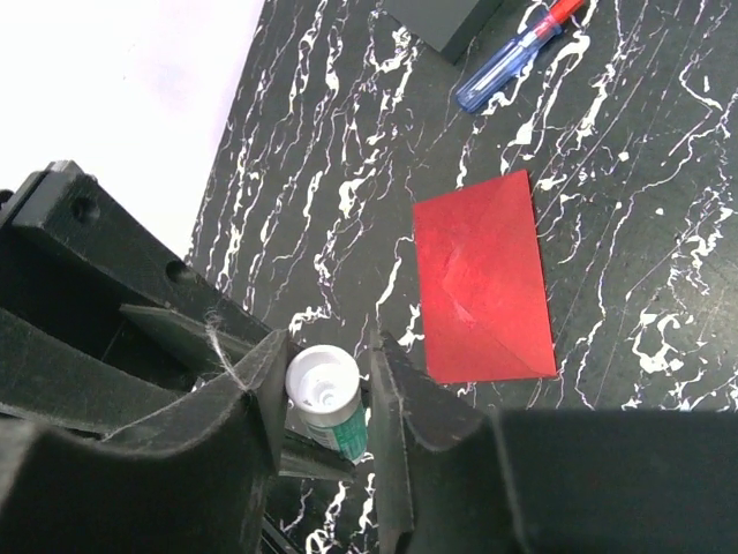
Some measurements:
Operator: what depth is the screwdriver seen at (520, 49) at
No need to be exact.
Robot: 40 centimetres
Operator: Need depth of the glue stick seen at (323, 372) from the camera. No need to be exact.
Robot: 14 centimetres
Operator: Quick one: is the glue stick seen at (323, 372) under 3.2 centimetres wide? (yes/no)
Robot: yes
